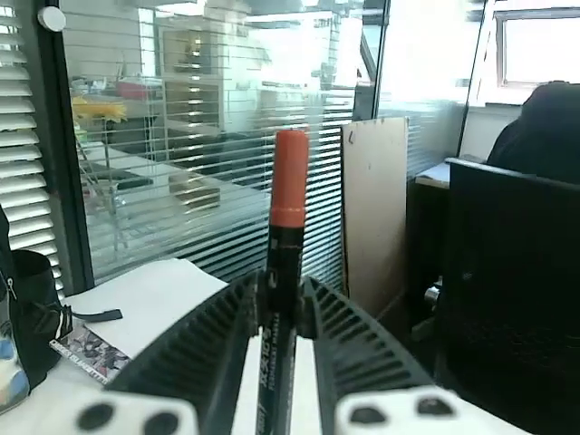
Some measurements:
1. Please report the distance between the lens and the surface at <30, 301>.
483 millimeters
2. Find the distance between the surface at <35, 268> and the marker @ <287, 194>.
576 millimeters
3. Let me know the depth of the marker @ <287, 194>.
122 millimeters
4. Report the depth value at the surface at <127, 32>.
688 millimeters
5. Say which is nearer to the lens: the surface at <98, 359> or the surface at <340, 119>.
the surface at <98, 359>
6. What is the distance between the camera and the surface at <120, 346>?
561 millimeters
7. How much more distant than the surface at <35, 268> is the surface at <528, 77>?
1497 millimeters
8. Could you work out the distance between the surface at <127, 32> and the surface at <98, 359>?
520 millimeters
